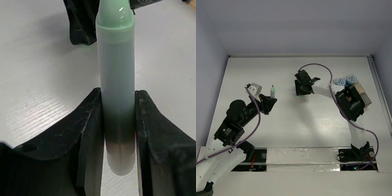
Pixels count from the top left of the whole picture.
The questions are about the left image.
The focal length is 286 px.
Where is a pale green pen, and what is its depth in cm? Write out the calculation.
Position in the image: (116, 52)
Edge pixels: (98, 60), (134, 60)
Size in the image = 134 - 98 = 36 px
Real size ≈ 1.3 cm
Depth = focal length * real size / size in the image = 286 * 1.3 / 36 = 10.3 cm
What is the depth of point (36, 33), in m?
0.459
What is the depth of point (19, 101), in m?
0.396
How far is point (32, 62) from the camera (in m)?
0.432
